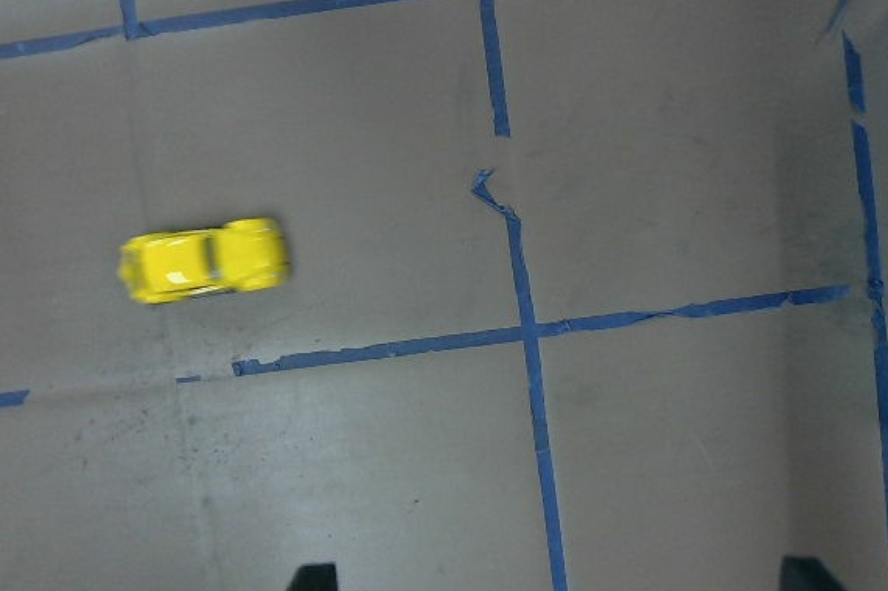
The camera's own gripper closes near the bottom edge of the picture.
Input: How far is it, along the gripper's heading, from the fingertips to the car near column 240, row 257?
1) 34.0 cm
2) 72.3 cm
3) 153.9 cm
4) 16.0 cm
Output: 1)
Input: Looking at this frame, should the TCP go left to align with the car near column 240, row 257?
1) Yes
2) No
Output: 1)
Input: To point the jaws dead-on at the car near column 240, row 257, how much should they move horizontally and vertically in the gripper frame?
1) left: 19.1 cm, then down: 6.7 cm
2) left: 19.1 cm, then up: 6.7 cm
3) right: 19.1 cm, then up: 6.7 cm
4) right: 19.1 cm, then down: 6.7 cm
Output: 2)
